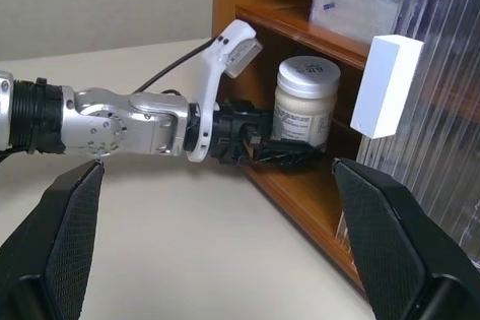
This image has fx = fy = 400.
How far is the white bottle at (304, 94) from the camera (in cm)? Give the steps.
Actual size: about 7.9 cm
Opposite edges: (296, 139), (313, 55)
Size in pixels = sqrt((313 - 296)^2 + (139 - 55)^2) = 86 px
Distance = focal length * actual size / size in pixels = 400 * 7.9 / 86 = 36.7 cm
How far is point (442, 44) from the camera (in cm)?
20.6
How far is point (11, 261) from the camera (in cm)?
6.9
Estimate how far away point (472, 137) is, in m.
0.20
